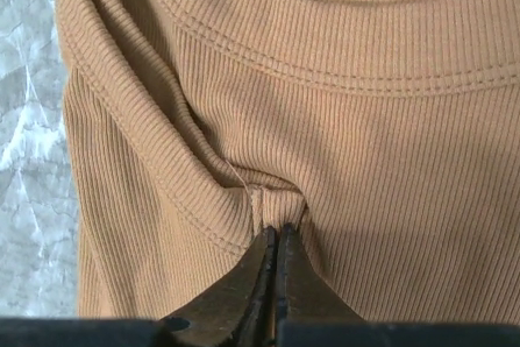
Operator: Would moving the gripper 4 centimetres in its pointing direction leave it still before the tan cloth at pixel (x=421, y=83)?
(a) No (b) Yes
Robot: a
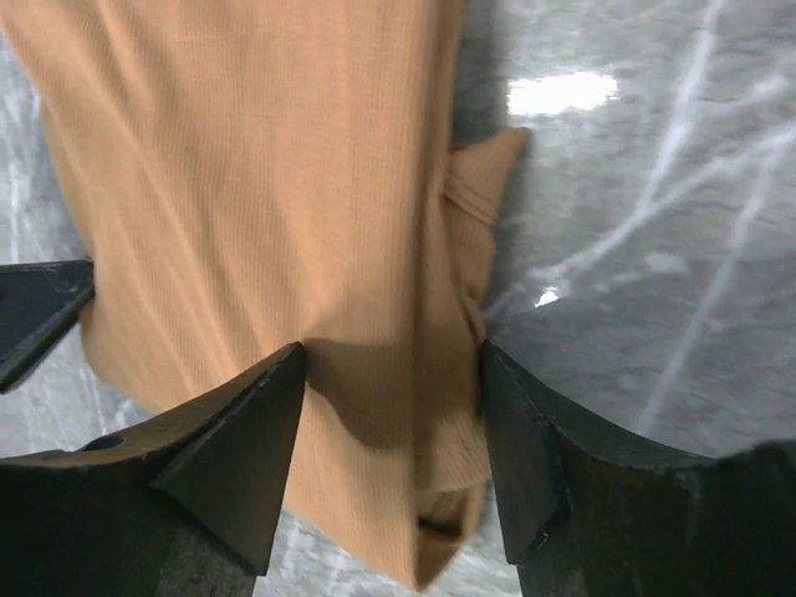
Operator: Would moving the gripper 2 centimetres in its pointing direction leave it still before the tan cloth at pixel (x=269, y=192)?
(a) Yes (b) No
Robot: a
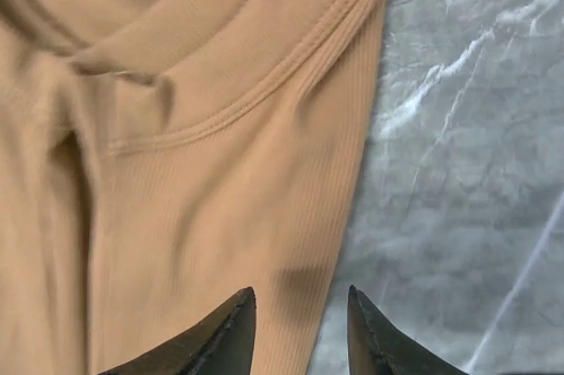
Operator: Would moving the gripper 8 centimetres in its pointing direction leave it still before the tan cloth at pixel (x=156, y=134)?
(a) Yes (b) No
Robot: b
